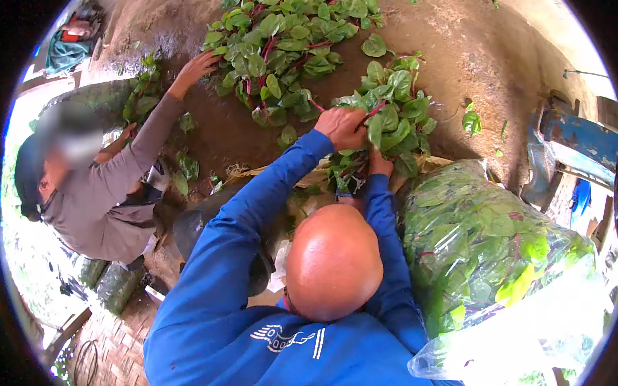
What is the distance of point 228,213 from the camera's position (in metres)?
0.314

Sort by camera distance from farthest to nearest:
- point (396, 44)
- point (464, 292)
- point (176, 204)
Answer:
point (176, 204) > point (396, 44) > point (464, 292)

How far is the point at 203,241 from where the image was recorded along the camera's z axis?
27.5 cm

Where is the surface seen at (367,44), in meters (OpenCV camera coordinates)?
(0.157, -0.414, 0.441)

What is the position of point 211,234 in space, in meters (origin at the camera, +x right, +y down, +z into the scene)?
(-0.148, 0.062, 0.283)

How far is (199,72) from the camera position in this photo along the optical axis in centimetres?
50.3

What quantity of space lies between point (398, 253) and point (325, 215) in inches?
8.78

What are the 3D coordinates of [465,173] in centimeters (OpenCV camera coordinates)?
(39.8, -5.4, 41.2)

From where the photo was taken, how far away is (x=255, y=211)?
0.342 m

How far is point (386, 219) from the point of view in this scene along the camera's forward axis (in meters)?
0.397

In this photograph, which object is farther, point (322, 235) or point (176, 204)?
point (176, 204)

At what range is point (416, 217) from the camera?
15.22 inches

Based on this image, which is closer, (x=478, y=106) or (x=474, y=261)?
(x=474, y=261)

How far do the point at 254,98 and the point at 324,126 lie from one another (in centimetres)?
26.9

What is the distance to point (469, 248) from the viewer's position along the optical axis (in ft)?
0.723

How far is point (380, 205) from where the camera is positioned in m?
0.411

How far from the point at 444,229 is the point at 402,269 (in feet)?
0.352

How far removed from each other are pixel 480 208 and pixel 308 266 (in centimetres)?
29.8

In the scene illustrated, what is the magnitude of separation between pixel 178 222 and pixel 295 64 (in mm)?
839

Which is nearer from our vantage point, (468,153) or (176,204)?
(468,153)

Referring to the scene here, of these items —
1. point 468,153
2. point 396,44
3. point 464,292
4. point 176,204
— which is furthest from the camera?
point 176,204

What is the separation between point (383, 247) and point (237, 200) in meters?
0.280

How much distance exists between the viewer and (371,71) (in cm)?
40.6
